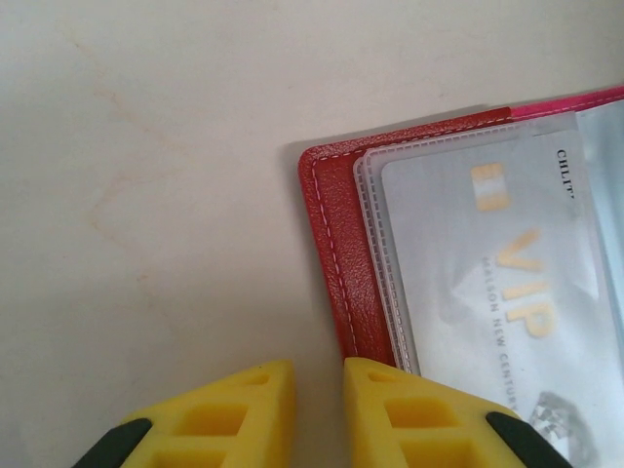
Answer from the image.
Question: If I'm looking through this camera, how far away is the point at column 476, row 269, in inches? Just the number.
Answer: 3.7

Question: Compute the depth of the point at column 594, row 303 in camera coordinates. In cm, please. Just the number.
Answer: 9.8

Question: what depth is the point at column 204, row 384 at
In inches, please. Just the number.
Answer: 3.5

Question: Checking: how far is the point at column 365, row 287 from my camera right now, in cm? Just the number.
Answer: 9.2

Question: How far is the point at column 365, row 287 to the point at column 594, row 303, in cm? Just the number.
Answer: 6.1

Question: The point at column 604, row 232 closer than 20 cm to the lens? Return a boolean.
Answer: true

